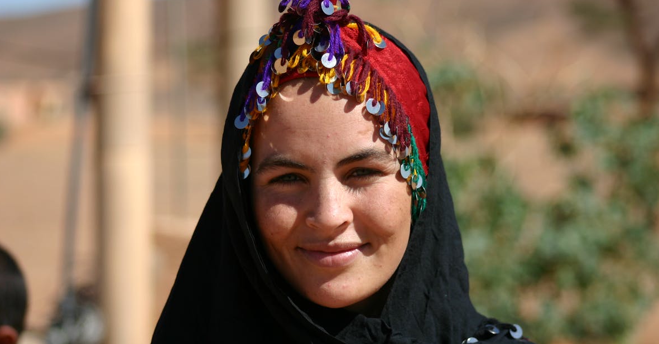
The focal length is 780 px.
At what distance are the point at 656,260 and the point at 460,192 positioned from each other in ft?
5.62

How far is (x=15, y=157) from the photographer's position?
2564 centimetres

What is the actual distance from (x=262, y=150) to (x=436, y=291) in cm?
51

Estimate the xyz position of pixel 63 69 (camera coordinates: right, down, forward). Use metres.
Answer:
(-14.20, -5.48, 41.85)

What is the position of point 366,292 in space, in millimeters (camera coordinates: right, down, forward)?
(78, 253, 1636)

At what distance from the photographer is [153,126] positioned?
30580 millimetres

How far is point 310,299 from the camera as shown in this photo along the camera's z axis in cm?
165

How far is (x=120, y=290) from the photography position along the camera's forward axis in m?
3.67

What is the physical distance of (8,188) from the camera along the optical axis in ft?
67.7

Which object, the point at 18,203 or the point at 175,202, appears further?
the point at 18,203

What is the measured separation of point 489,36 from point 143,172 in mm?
41512

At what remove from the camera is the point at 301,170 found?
1594 mm

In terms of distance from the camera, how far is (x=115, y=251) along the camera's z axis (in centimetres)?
365

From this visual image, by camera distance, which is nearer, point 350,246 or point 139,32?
point 350,246

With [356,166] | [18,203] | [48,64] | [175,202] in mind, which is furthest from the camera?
[48,64]

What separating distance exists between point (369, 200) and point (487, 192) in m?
4.29

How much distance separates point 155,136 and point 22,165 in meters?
5.61

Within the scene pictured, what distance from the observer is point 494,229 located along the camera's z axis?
5704 millimetres

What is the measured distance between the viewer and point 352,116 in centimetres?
159

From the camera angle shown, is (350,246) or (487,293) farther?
(487,293)

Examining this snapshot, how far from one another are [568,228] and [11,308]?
4.44 meters

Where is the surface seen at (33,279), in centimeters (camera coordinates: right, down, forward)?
(-447, 163, 1185)

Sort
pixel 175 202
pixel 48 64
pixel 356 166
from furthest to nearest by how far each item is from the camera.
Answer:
1. pixel 48 64
2. pixel 175 202
3. pixel 356 166
